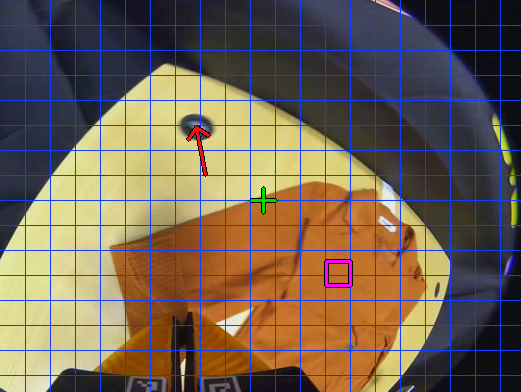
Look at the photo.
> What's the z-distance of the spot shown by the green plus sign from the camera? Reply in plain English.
Depth: 314 mm.
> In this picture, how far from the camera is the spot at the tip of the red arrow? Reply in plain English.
Roughly 322 mm.
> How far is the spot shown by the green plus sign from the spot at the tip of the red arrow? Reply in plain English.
It's about 156 mm.
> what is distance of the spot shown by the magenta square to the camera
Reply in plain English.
Close to 328 mm.
